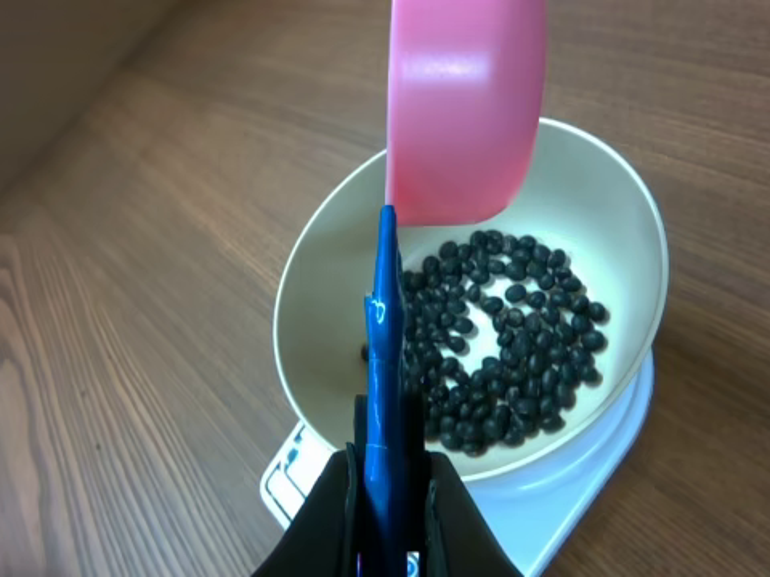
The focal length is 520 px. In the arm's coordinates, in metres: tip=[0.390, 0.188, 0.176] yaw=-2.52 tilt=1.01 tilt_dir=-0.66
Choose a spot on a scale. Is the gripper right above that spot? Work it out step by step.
Scale: at (534, 499)
Spot straight below the gripper: (547, 542)
Gap right in the picture ≈ -0.002 m
Gap up in the picture ≈ 0.018 m
Picture right, in the arm's axes = (cos(yaw), sin(yaw)) = (cos(-2.52), sin(-2.52)) = (-0.813, -0.582)
Picture up, in the arm's axes = (-sin(yaw), cos(yaw)) = (0.582, -0.813)
Move = gap right * picture right + gap up * picture up = -0.002 * (-0.813, -0.582) + 0.018 * (0.582, -0.813) = (0.012, -0.013) m
Target = tip + move = (0.390, 0.188) + (0.012, -0.013) = (0.402, 0.175) m
Distance to move = sqrt(0.012^2 + (-0.013)^2) = 0.018 m
Lined up (within 0.02 m)? 0.018 < 0.02, so yes
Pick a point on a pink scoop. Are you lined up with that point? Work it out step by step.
Pink scoop: at (467, 42)
Spot straight below the gripper: (547, 542)
Gap right in the picture ≈ 0.027 m, ignoring height (the point only appears left of the landing spot because of the viewpoint)
Gap up in the picture ≈ 0.084 m
Picture right, in the arm's axes = (cos(yaw), sin(yaw)) = (cos(-2.52), sin(-2.52)) = (-0.813, -0.582)
Picture up, in the arm's axes = (-sin(yaw), cos(yaw)) = (0.582, -0.813)
Move = gap right * picture right + gap up * picture up = 0.027 * (-0.813, -0.582) + 0.084 * (0.582, -0.813) = (0.027, -0.084) m
Target = tip + move = (0.390, 0.188) + (0.027, -0.084) = (0.417, 0.104) m
Distance to move = sqrt(0.027^2 + (-0.084)^2) = 0.088 m
Lined up (within 0.02 m)? 0.088 >= 0.02, so no
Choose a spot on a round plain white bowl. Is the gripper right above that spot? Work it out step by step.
Round plain white bowl: at (584, 207)
Spot straight below the gripper: (547, 542)
Gap right in the picture ≈ 0.043 m
Gap up in the picture ≈ 0.136 m
Picture right, in the arm's axes = (cos(yaw), sin(yaw)) = (cos(-2.52), sin(-2.52)) = (-0.813, -0.582)
Picture up, in the arm's axes = (-sin(yaw), cos(yaw)) = (0.582, -0.813)
Move = gap right * picture right + gap up * picture up = 0.043 * (-0.813, -0.582) + 0.136 * (0.582, -0.813) = (0.044, -0.136) m
Target = tip + move = (0.390, 0.188) + (0.044, -0.136) = (0.434, 0.052) m
Distance to move = sqrt(0.044^2 + (-0.136)^2) = 0.143 m
Lined up (within 0.02 m)? 0.143 >= 0.02, so no
